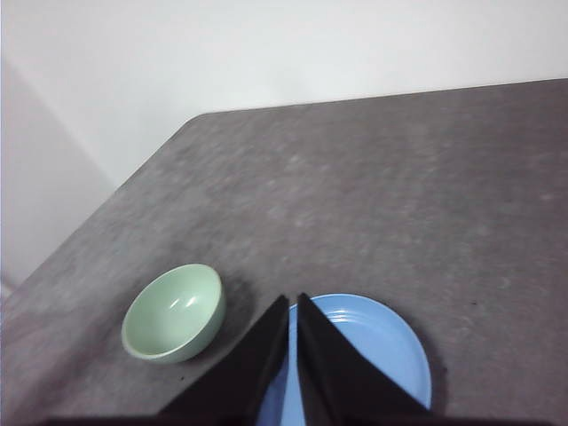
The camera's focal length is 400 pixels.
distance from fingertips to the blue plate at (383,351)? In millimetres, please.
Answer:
335 millimeters
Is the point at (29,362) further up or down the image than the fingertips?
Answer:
down
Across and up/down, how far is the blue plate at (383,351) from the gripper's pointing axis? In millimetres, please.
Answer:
right 97 millimeters, down 217 millimeters
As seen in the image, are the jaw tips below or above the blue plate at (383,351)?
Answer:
above
